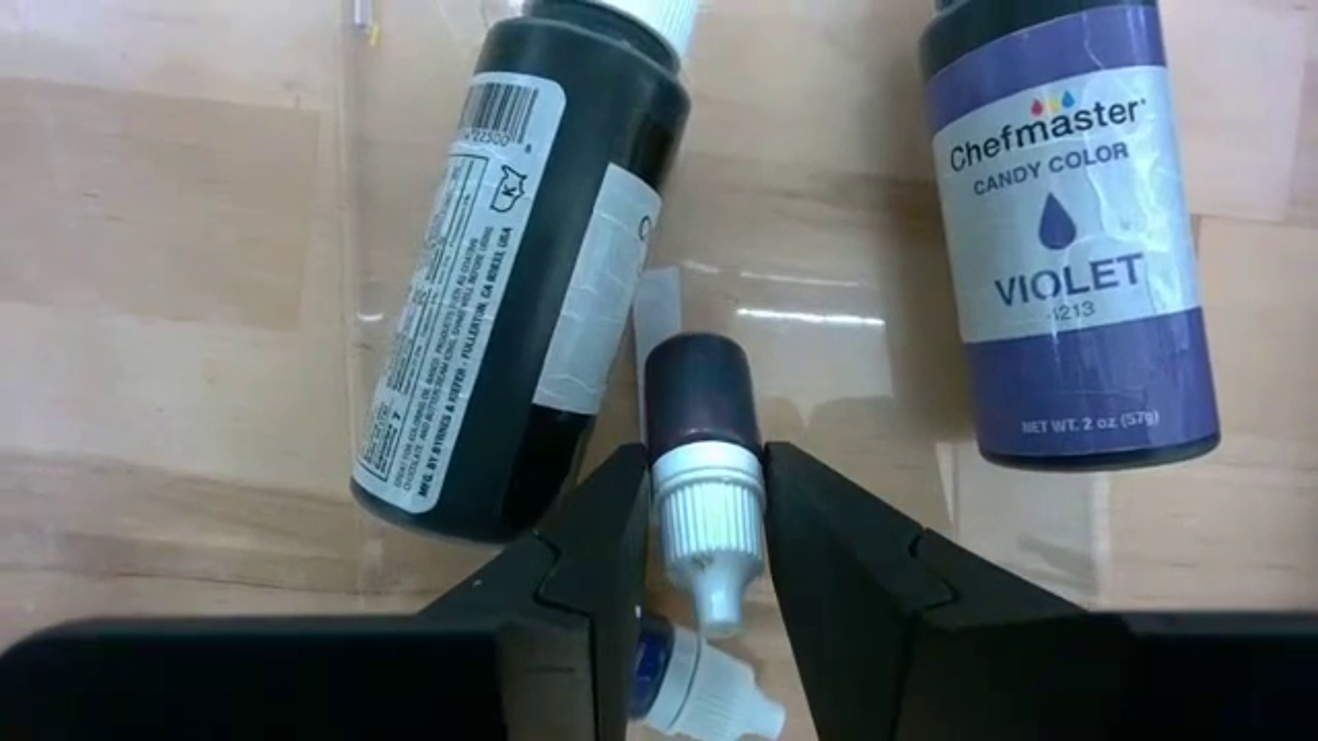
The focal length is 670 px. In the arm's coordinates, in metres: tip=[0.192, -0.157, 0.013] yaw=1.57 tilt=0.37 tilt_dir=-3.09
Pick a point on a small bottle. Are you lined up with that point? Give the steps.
Small bottle: at (701, 464)
Going straight down, the gripper lands at: (718, 480)
Offset right in the picture ≈ -0.004 m
Offset up in the picture ≈ 0.005 m
Picture right, in the arm's axes = (cos(yaw), sin(yaw)) = (cos(1.57), sin(1.57)) = (0.001, 1.000)
Picture up, in the arm's axes = (-sin(yaw), cos(yaw)) = (-1.000, 0.001)
Move = offset right × picture right + offset up × picture up = -0.004 × (0.001, 1.000) + 0.005 × (-1.000, 0.001) = (-0.005, -0.004) m
Target = tip + move = (0.192, -0.157) + (-0.005, -0.004) = (0.187, -0.161) m
Distance to move = √((-0.005)² + (-0.004)²) = 0.006 m
Lined up (within 0.02 m)? 0.006 < 0.02, so yes
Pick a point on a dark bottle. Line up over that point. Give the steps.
Dark bottle: at (526, 270)
Going straight down, the gripper lands at: (718, 480)
Offset right in the picture ≈ -0.027 m
Offset up in the picture ≈ 0.032 m
Picture right, in the arm's axes = (cos(yaw), sin(yaw)) = (cos(1.57), sin(1.57)) = (0.001, 1.000)
Picture up, in the arm's axes = (-sin(yaw), cos(yaw)) = (-1.000, 0.001)
Move = offset right × picture right + offset up × picture up = -0.027 × (0.001, 1.000) + 0.032 × (-1.000, 0.001) = (-0.032, -0.027) m
Target = tip + move = (0.192, -0.157) + (-0.032, -0.027) = (0.160, -0.184) m
Distance to move = √((-0.032)² + (-0.027)²) = 0.042 m
Lined up already (within 0.02 m)? 0.042 ≥ 0.02, so no
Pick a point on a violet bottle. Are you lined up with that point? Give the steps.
Violet bottle: at (1065, 229)
Going straight down, the gripper lands at: (718, 480)
Offset right in the picture ≈ 0.053 m
Offset up in the picture ≈ 0.040 m
Picture right, in the arm's axes = (cos(yaw), sin(yaw)) = (cos(1.57), sin(1.57)) = (0.001, 1.000)
Picture up, in the arm's axes = (-sin(yaw), cos(yaw)) = (-1.000, 0.001)
Move = offset right × picture right + offset up × picture up = 0.053 × (0.001, 1.000) + 0.040 × (-1.000, 0.001) = (-0.040, 0.053) m
Target = tip + move = (0.192, -0.157) + (-0.040, 0.053) = (0.152, -0.104) m
Distance to move = √((-0.040)² + 0.053²) = 0.066 m
Lined up (within 0.02 m)? 0.066 ≥ 0.02, so no
